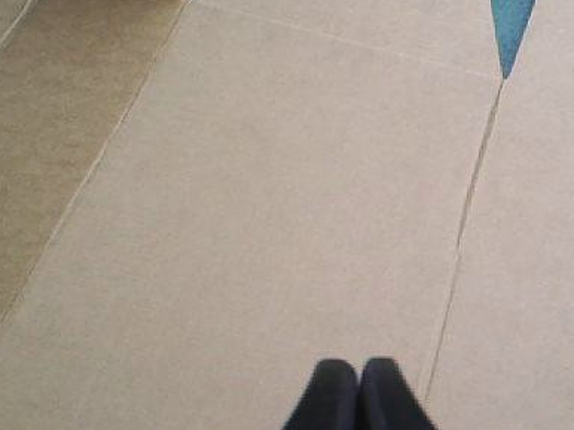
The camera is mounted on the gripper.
The camera's distance to pixel <546, 217> comes out to 0.348 m.
As the crow flies, pixel <140, 353> to the flat panels at <244, 194> is 0.091 m.
Measured from the camera, the closer of pixel <140, 353> and pixel <266, 58> is pixel <140, 353>.
